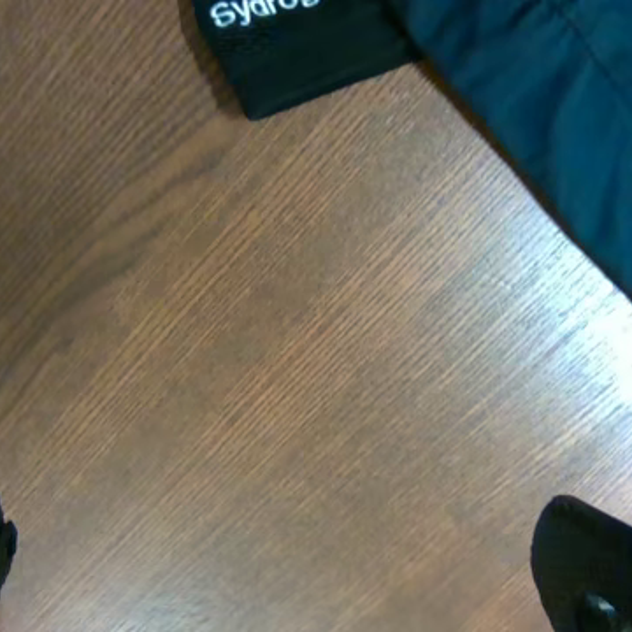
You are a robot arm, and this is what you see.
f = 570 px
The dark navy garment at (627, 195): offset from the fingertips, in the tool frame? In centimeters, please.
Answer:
right by 13.8 cm, then up by 2.2 cm, then forward by 14.8 cm
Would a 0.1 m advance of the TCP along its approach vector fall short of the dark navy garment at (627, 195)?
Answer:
yes
